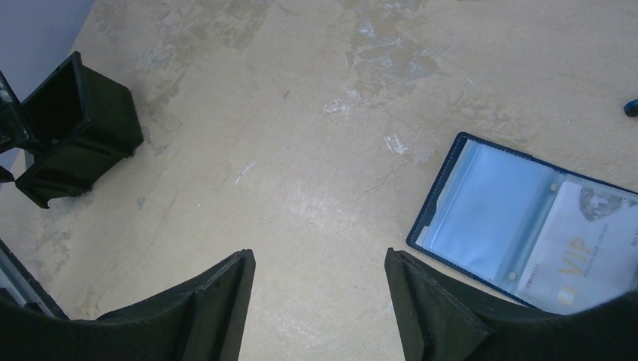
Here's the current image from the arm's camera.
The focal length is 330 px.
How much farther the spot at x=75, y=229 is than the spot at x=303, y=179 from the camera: 0.128 m.
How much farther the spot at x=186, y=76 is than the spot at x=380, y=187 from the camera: 0.136 m.
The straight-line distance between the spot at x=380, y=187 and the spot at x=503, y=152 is 0.103 m.
